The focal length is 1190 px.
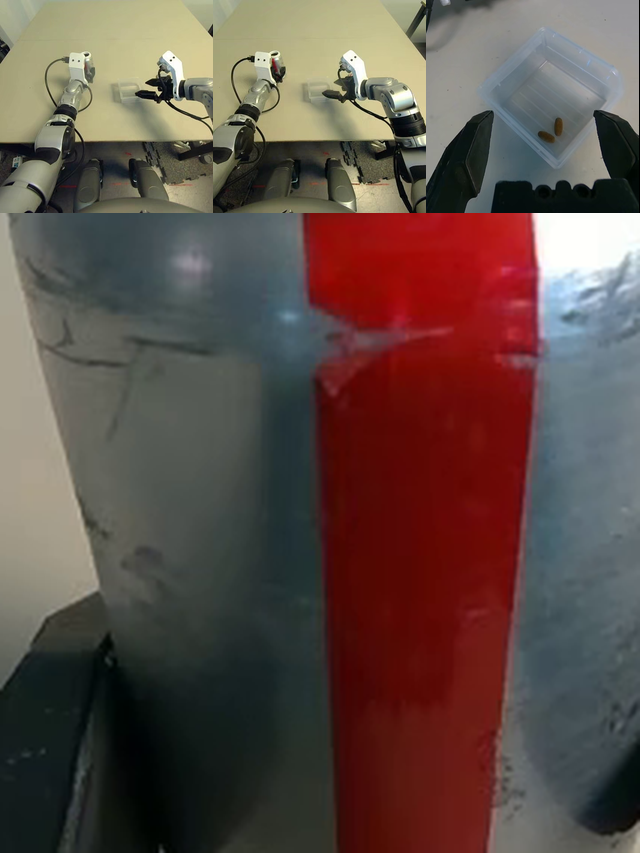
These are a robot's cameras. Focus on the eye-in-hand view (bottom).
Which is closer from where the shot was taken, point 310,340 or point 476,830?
point 310,340

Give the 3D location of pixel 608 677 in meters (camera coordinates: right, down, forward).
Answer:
(0.021, 0.011, 0.087)

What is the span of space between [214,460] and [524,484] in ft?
0.06

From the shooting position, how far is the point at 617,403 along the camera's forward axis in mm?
71

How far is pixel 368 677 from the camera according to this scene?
8.1 cm

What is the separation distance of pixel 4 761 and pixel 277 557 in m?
0.03

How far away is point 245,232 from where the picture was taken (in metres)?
0.07

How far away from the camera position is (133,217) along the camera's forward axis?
0.07 m

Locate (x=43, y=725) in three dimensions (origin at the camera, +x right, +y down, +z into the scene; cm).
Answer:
(-2.2, 1.5, 9.2)

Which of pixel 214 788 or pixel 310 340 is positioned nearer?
pixel 310 340

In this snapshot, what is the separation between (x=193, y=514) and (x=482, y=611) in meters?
0.02

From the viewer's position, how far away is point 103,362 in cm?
7.4

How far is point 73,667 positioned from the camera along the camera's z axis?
3.90 inches

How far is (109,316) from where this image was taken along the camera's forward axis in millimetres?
71

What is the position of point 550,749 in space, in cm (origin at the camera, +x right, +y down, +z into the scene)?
(1.7, 1.6, 8.9)

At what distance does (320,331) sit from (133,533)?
2.4 centimetres

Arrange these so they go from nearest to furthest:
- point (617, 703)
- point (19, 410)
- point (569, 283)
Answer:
1. point (569, 283)
2. point (617, 703)
3. point (19, 410)

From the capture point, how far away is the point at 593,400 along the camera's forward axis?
0.07 meters

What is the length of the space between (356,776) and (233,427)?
30 mm

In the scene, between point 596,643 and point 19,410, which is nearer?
point 596,643

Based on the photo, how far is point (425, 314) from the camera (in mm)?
65

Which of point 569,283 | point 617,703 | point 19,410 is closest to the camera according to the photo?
point 569,283

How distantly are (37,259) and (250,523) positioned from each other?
0.02 m
